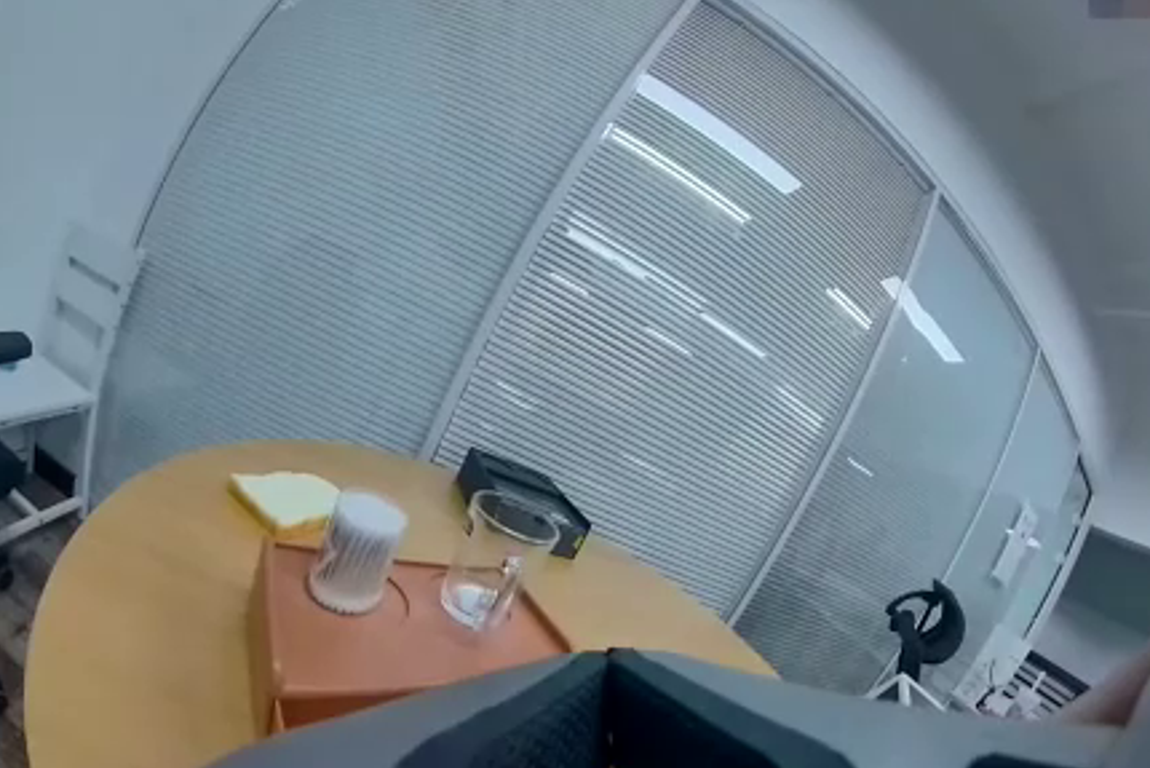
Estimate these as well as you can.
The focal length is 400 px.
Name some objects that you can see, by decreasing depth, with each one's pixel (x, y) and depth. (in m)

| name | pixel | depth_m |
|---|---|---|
| black box | [480, 469] | 0.760 |
| black office chair | [940, 635] | 0.671 |
| yellow sponge | [284, 501] | 0.393 |
| clear glass mug | [506, 531] | 0.300 |
| white ribbed cup | [365, 533] | 0.243 |

